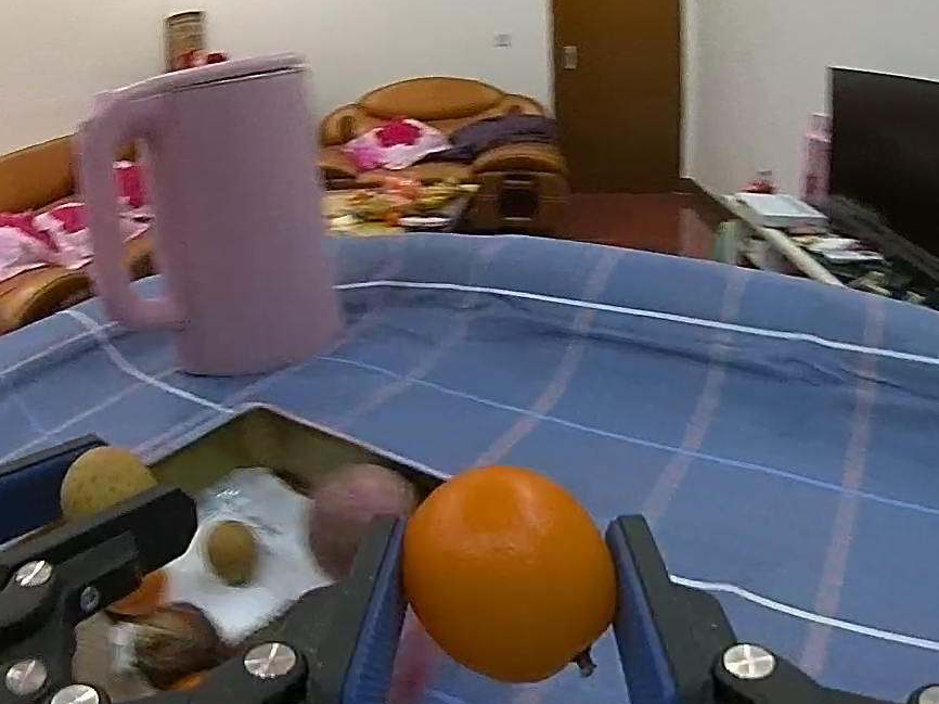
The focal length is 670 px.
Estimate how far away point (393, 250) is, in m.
0.53
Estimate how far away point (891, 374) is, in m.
0.33
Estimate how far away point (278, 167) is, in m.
0.42
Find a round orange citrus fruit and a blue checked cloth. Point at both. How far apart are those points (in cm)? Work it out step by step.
Round orange citrus fruit: pixel (509, 572), depth ≈ 10.1 cm
Blue checked cloth: pixel (907, 498), depth ≈ 28.6 cm
Gap in the image plane ≈ 20.6 cm
Depth gap = 28.6 - 10.1 = 18.5 cm
Distance = √(gap in the image plane² + depth gap²) = √(20.6² + 18.5²) = 27.7 cm
